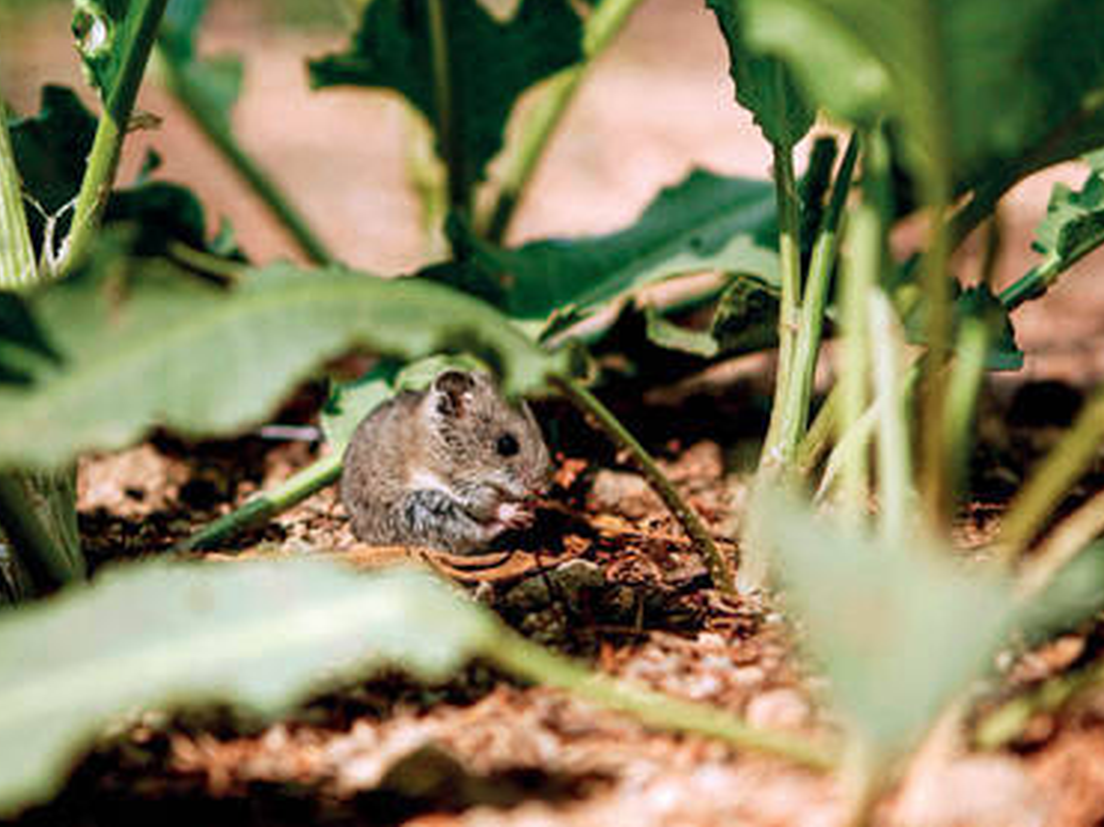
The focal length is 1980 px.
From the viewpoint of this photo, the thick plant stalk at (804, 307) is 48.6 centimeters away.
